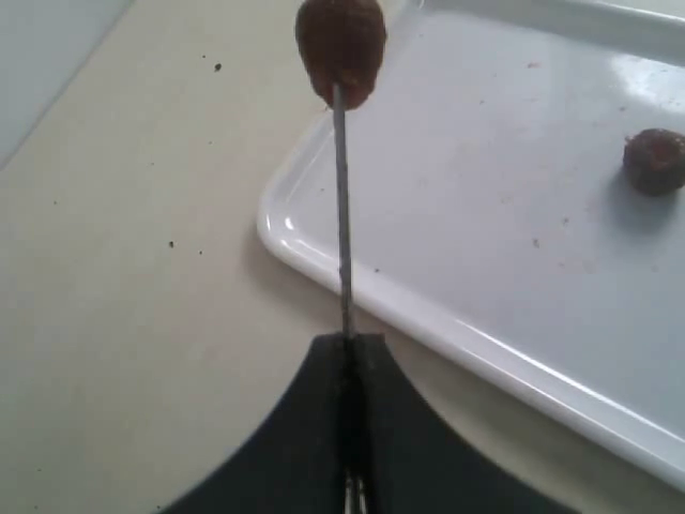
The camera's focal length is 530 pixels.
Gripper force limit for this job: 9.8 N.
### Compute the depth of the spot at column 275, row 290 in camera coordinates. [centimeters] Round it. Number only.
26

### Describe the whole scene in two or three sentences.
A thin metal skewer with a brown, rounded lump on its tip extends from a dark gripper at the bottom of the view. A white tray with a raised rim sits on a pale surface, with another brown lump and some small crumbs on it. A few dark specks are scattered over the pale surface.

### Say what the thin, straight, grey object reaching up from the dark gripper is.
It is a thin metal skewer or rod.

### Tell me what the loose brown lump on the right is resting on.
The loose brown lump is resting on the white tray.

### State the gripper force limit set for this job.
The gripper force limit is 9.8 N.

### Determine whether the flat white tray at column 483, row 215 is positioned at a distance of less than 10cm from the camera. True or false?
false

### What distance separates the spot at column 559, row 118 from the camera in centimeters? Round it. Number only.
26

